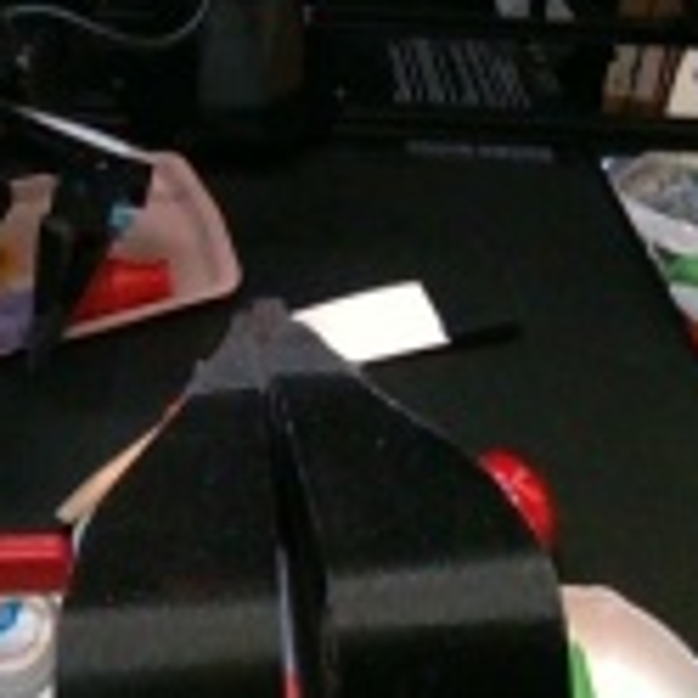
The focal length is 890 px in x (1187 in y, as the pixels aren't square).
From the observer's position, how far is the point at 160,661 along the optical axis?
0.065m

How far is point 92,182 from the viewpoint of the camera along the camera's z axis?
0.475m

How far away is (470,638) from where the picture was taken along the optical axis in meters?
0.067

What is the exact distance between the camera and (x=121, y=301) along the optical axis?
0.561 meters
